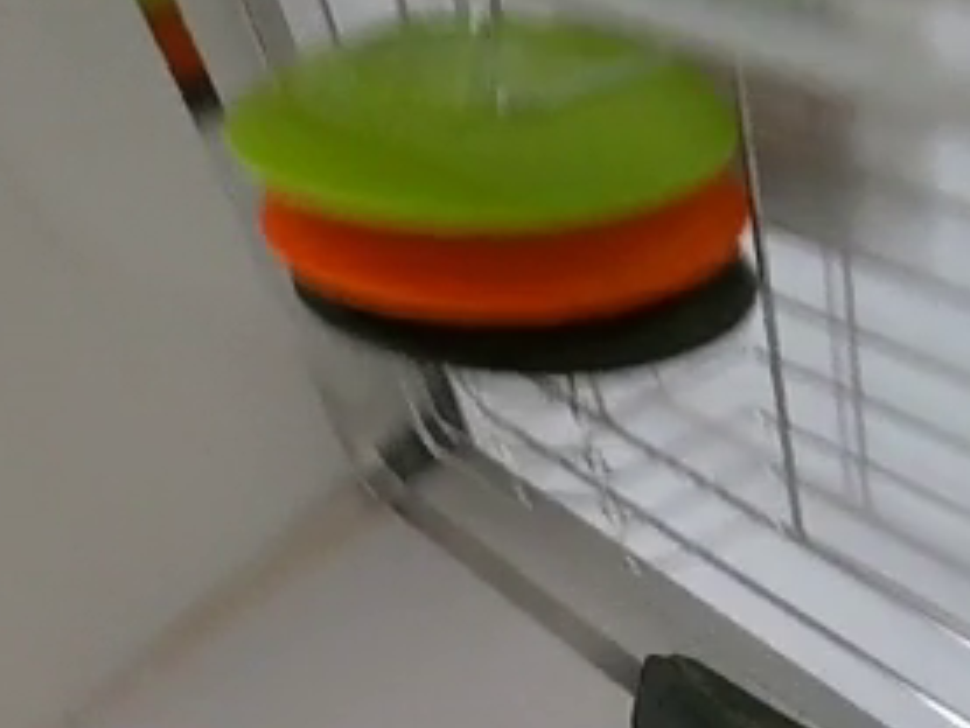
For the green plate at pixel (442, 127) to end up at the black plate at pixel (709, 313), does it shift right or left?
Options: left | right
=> right
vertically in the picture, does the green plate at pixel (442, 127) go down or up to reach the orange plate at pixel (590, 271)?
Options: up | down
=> down
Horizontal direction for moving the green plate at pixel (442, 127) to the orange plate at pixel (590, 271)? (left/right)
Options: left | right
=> right
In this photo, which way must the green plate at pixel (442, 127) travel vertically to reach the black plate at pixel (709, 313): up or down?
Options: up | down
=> down
